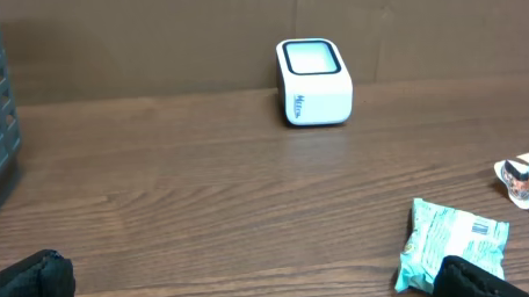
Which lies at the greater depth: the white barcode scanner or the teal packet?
white barcode scanner
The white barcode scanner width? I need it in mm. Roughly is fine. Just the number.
94
